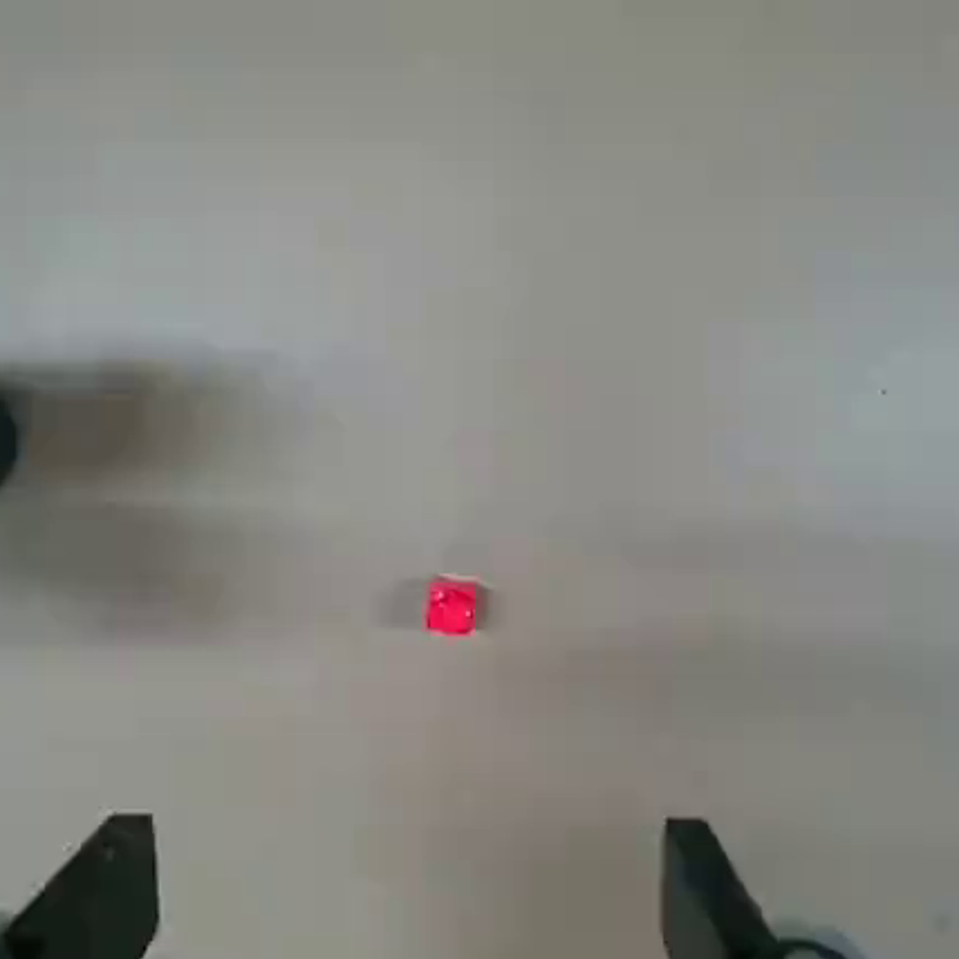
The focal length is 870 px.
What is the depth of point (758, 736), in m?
0.627
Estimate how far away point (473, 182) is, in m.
0.580
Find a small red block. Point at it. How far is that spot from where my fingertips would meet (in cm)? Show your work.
Where the fingertips would meet: at (415, 832), depth: about 15.6 cm
Small red block: at (453, 599), depth: about 57.2 cm
Forward = object depth - fingertip depth = 57.2 - 15.6 = 41.6 cm
Right of the fingertips: about 0.4 cm
Down from the fingertips: about -1.8 cm
Straight-line distance = sqrt(forward^2 + right^2 + down^2) = sqrt(41.6^2 + 0.4^2 + (-1.8)^2) = 41.6 cm
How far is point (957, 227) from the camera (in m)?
0.583
